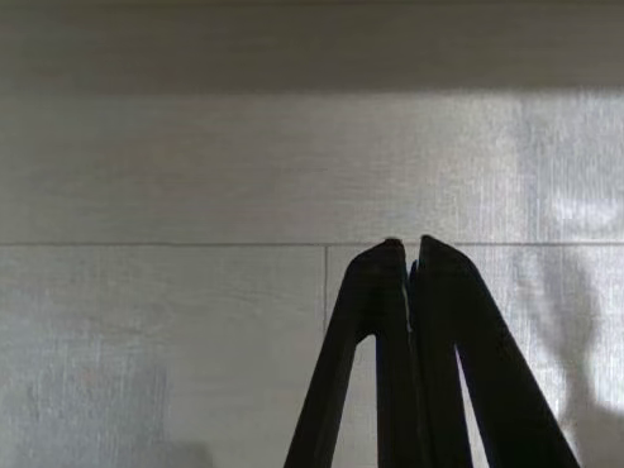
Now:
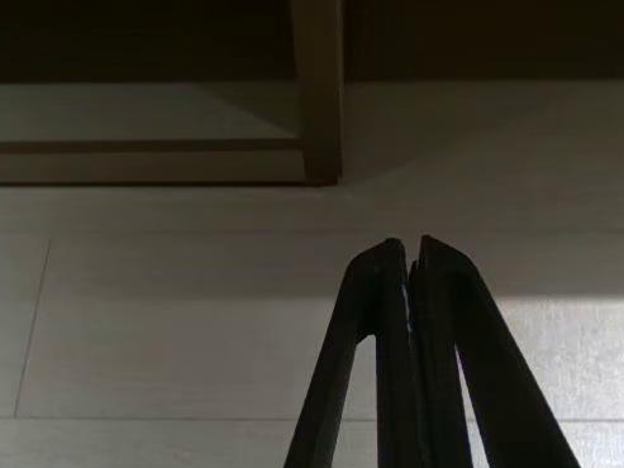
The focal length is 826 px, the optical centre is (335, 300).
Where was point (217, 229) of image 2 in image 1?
[180, 3]
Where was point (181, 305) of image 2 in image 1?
[142, 104]
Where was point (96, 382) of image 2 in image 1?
[48, 202]
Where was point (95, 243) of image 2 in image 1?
[30, 23]
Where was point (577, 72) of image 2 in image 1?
out of view
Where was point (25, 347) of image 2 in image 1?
out of view
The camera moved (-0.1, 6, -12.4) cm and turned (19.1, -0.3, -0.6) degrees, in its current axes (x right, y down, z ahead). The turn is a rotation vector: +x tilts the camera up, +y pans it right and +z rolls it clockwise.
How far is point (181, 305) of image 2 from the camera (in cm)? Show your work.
Same point in image 1: (142, 104)
Lens distortion: small
With the camera's turn undone = (142, 104) rotated by (-19.1, 0.3, 0.6) degrees = (151, 381)
Shift in y = 381 - 305 = 76 px
Pixels from centre = 381 - 300 = 81 px
Depth = (focal length · move down - pixels from centre · move ahead) / shift = (826 · 6 - 81 · (-12.4)) / 76 = (4956 - (-1004.4)) / 76 = 5960.4 / 76 = 78.4 cm
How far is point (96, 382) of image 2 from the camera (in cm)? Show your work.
Same point in image 1: (48, 202)
Lens distortion: small
With the camera's turn undone = (48, 202) rotated by (-19.1, 0.3, 0.6) degrees = (48, 477)
Shift in y = 477 - 382 = 95 px
Pixels from centre = 477 - 300 = 177 px
Depth = (focal length · move down - pixels from centre · move ahead) / shift = (826 · 6 - 177 · (-12.4)) / 95 = (4956 - (-2194.8)) / 95 = 7150.8 / 95 = 75.3 cm
